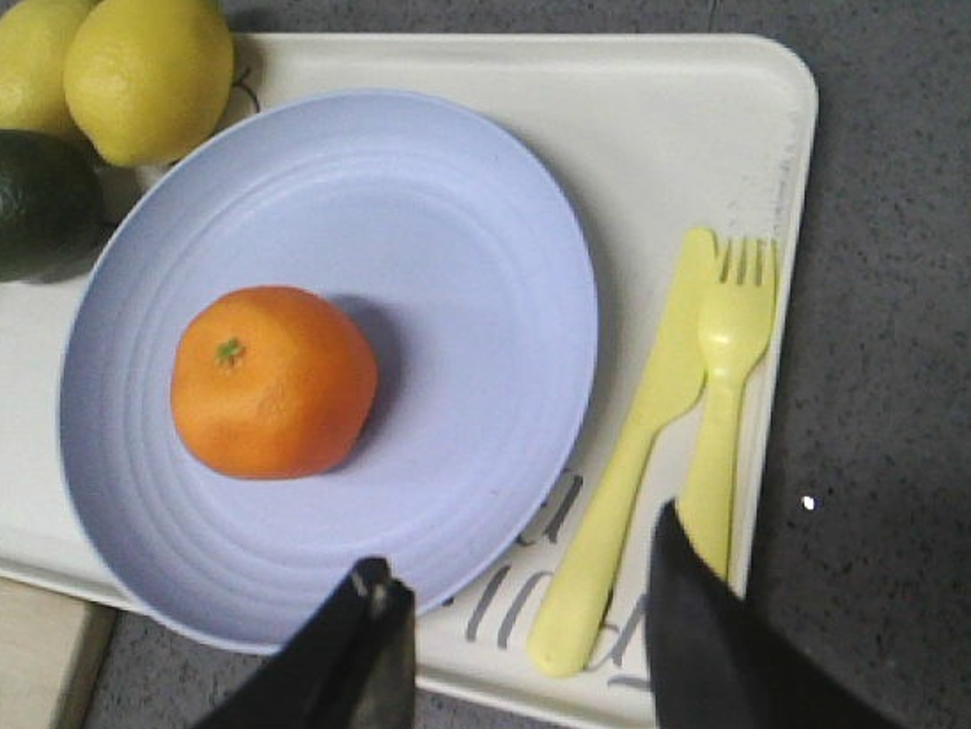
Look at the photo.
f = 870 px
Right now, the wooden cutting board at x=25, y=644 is 304 millimeters from the gripper tips.
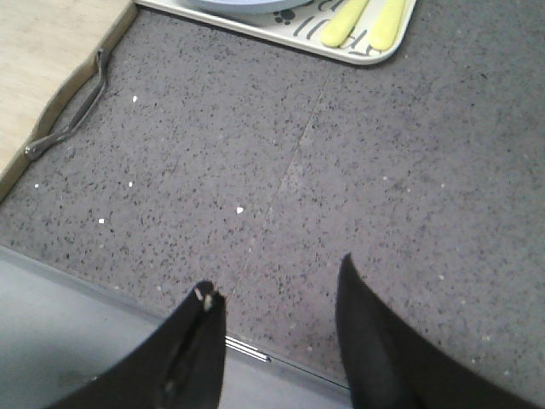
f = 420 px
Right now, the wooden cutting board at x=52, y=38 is 362 millimeters from the gripper tips.
